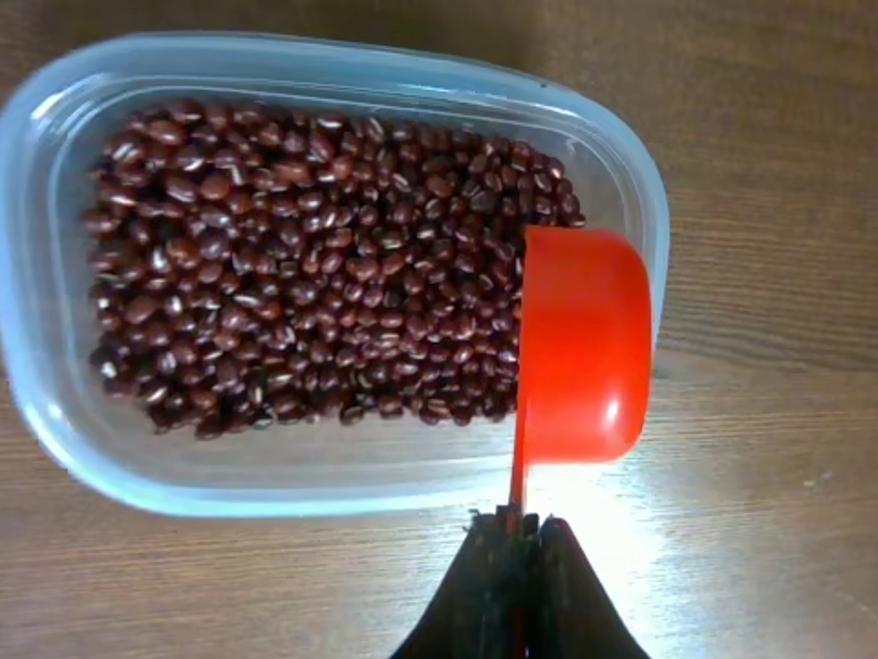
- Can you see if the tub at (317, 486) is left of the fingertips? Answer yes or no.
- yes
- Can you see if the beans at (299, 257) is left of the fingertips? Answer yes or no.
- yes
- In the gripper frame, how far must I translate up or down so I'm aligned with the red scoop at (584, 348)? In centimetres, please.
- up by 2.6 cm
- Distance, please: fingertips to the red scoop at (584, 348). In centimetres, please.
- 3.3 cm
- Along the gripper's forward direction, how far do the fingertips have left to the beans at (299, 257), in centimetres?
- 9.0 cm
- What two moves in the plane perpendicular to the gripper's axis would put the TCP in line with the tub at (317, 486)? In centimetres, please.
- left by 5.9 cm, down by 3.6 cm
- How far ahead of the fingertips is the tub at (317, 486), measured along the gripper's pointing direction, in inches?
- 2.3 in
